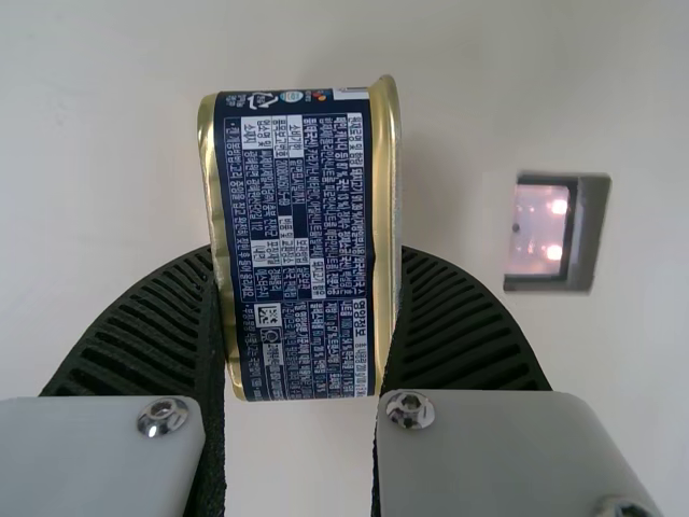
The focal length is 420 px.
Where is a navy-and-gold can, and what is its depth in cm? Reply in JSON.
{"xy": [299, 164], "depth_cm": 9.7}
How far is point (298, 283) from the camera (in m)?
0.104
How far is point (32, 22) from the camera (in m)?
0.161
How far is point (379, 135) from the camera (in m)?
0.096
